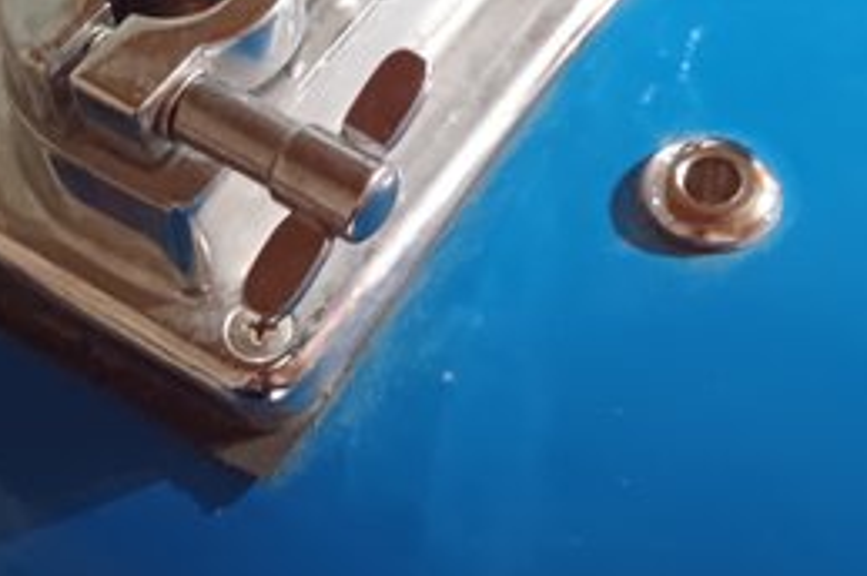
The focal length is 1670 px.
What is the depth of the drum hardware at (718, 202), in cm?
25.8
